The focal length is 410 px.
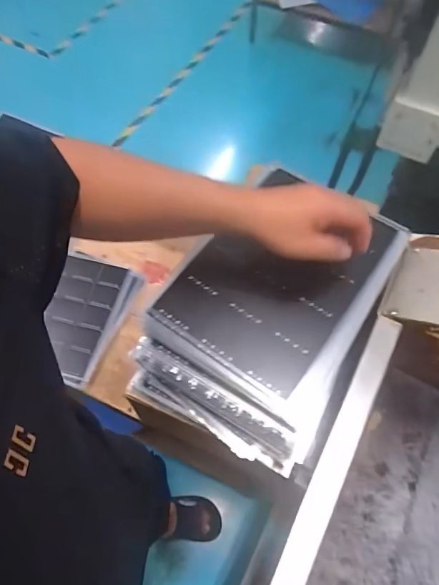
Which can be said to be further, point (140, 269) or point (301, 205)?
point (140, 269)

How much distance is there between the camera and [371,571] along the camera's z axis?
62.2 centimetres

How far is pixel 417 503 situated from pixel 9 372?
2.122ft

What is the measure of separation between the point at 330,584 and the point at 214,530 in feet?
2.060

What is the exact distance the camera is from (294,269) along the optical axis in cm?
48.1

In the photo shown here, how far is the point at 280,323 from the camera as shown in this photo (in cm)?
44.9

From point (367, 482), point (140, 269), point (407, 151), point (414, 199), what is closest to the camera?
point (367, 482)

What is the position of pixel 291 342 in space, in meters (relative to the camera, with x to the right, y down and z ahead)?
(0.076, 0.052, 0.436)

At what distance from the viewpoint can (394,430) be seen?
2.355ft

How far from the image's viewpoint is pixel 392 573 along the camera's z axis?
0.623 meters

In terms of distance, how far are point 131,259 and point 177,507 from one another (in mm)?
738

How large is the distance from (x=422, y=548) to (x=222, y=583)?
2.216 ft

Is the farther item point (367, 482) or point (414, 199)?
point (414, 199)

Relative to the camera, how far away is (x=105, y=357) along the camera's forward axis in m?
0.809

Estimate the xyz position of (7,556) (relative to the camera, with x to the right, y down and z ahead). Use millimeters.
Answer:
(-204, 254, 399)

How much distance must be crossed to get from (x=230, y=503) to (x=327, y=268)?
96.9 cm

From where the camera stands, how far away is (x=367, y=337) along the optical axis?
0.465 m

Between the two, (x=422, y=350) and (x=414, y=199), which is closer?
(x=422, y=350)

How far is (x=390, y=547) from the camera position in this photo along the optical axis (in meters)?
0.638

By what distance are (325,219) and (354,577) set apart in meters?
0.552

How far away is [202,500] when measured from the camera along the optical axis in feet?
3.900

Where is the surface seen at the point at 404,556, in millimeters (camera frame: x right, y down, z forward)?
(283, 403, 634)

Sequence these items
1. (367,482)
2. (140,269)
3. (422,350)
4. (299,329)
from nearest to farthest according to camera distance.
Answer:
(299,329) → (422,350) → (367,482) → (140,269)
